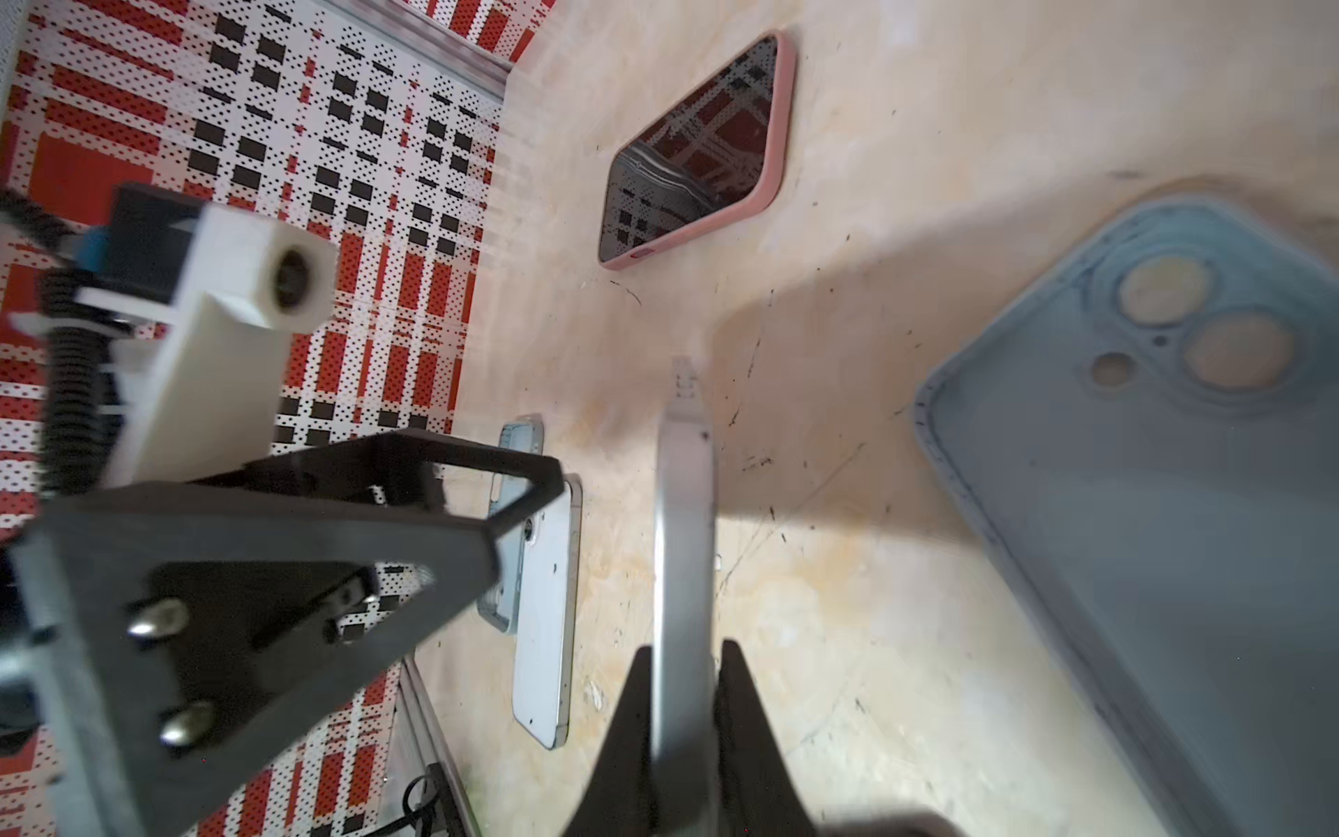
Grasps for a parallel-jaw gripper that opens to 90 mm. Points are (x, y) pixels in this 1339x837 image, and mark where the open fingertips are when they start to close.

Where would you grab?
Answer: [[915, 306], [1066, 386]]

